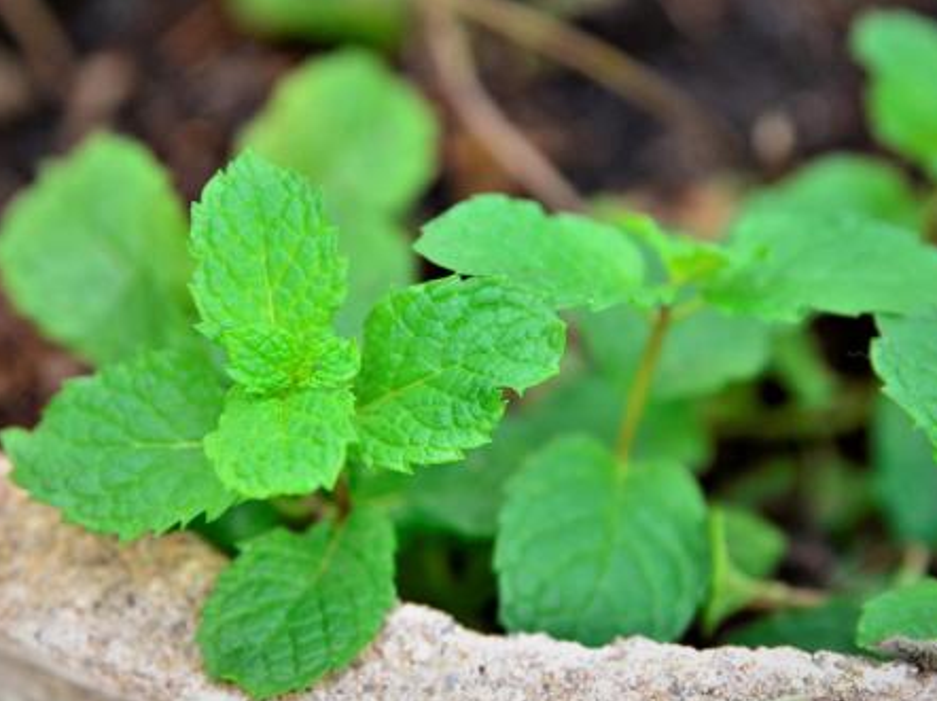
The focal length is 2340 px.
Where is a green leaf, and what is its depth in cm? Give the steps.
Location: (531, 433)
Opposite edges: (403, 502), (690, 403)
Apparent span = √((690 - 403)² + (502 - 403)²) = 304 px
Physical span ≈ 5.4 cm
Depth = focal length · physical span / apparent span = 2340 · 5.4 / 304 = 41.6 cm
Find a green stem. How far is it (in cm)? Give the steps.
Location: (641, 386)
Opposite edges: (617, 462), (664, 308)
Apparent span = √((664 - 617)² + (462 - 308)²) = 161 px
Physical span ≈ 2.7 cm
Depth = focal length · physical span / apparent span = 2340 · 2.7 / 161 = 39.2 cm
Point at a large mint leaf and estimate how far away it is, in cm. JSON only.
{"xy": [834, 270], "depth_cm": 37.2}
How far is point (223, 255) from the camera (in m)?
0.348
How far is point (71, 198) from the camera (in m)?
0.421
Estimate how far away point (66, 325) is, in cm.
40.4
